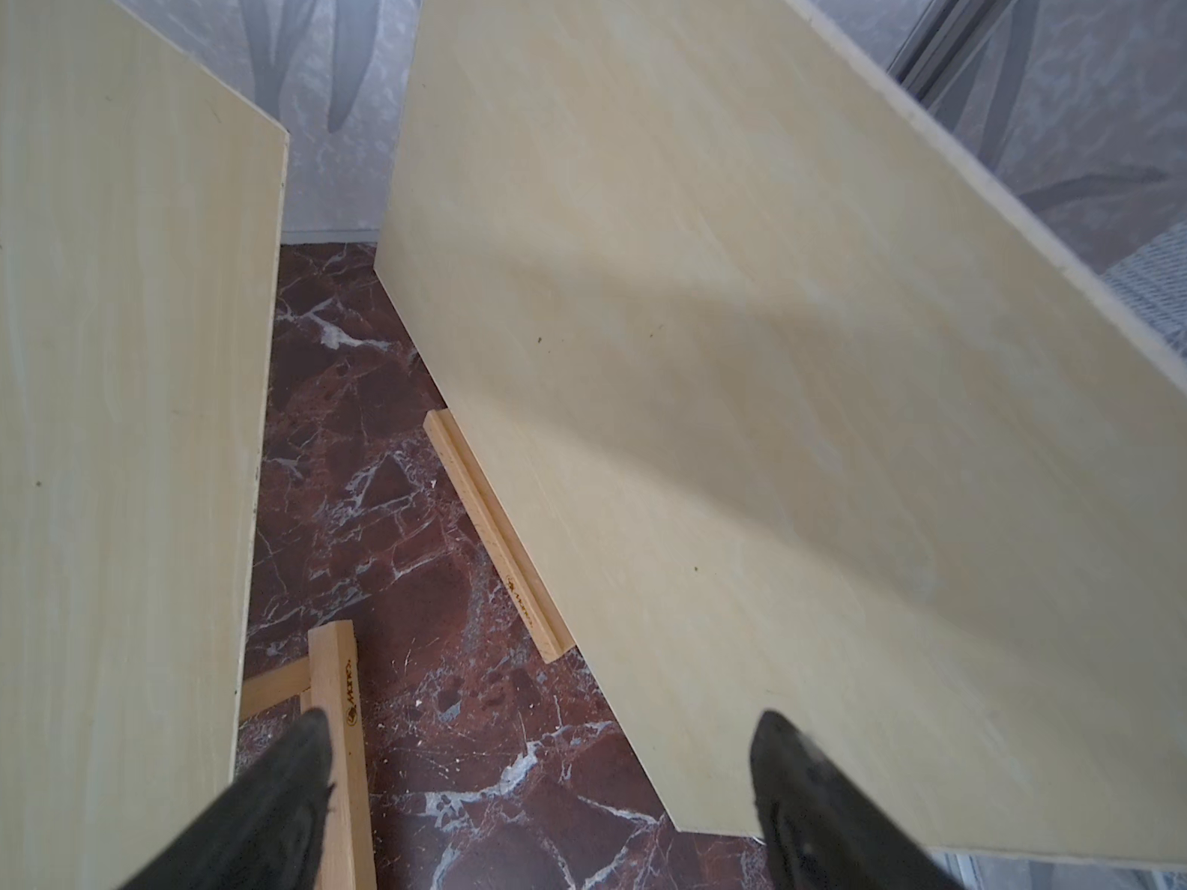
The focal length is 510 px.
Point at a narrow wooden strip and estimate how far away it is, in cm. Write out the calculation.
Location: (494, 537)
Edges: (432, 411), (562, 656)
Size in pixels = √((562 − 432)² + (656 − 411)²) = 277 px
Real size ≈ 19.1 cm
Depth = focal length × real size / size in pixels = 510 × 19.1 / 277 = 35.2 cm
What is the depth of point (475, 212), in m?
0.305
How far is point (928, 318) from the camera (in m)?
0.151
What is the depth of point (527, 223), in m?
0.273
